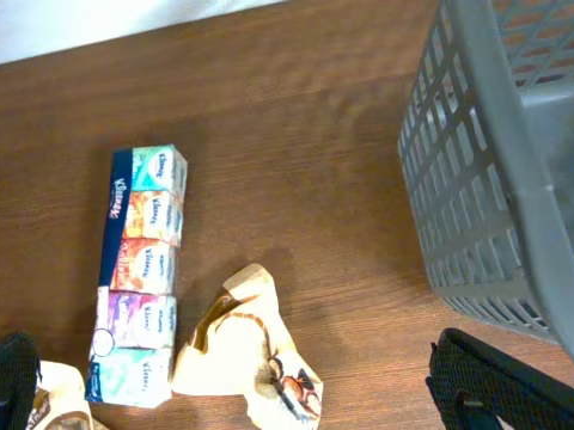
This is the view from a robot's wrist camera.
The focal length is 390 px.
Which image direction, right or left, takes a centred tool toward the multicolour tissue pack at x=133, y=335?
left
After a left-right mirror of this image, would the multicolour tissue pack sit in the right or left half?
right
